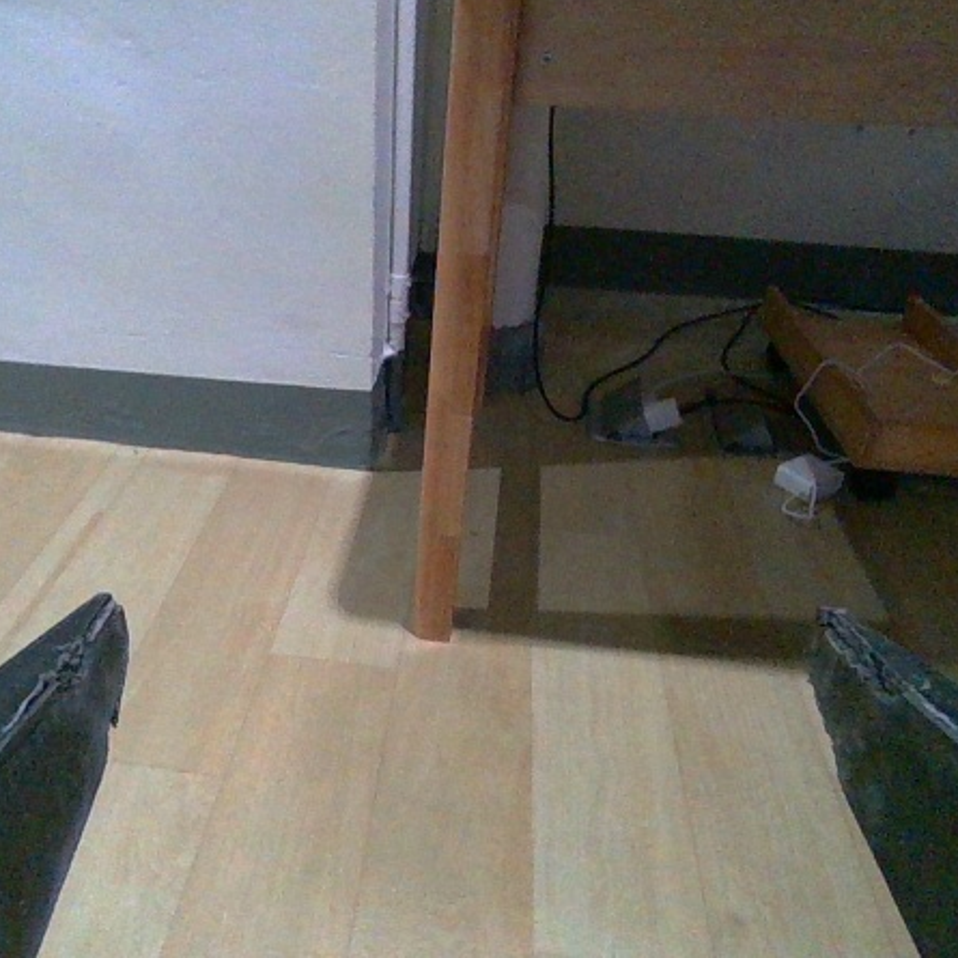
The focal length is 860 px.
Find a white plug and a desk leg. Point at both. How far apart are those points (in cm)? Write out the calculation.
White plug: pixel (810, 476), depth ≈ 103.1 cm
Desk leg: pixel (455, 356), depth ≈ 67.5 cm
Difference across the image ≈ 46.8 cm
Depth difference = 103.1 - 67.5 = 35.6 cm
Total distance = √(difference across the image² + depth difference²) = √(46.8² + 35.6²) = 58.8 cm
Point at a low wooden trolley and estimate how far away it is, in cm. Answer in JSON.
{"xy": [928, 410], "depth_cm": 102.9}
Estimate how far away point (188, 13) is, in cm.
82.5
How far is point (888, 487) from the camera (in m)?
1.062
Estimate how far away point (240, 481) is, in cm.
104.4
